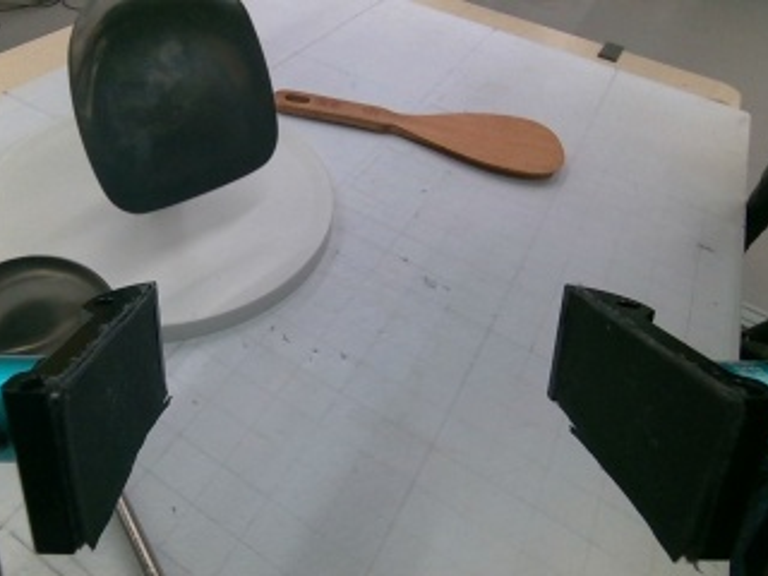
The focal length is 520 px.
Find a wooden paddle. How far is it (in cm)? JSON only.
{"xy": [510, 145], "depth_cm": 38.5}
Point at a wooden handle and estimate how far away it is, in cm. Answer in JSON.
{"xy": [306, 104], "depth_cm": 39.5}
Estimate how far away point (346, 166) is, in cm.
36.2
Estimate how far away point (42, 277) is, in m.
0.211
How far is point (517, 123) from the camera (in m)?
0.405
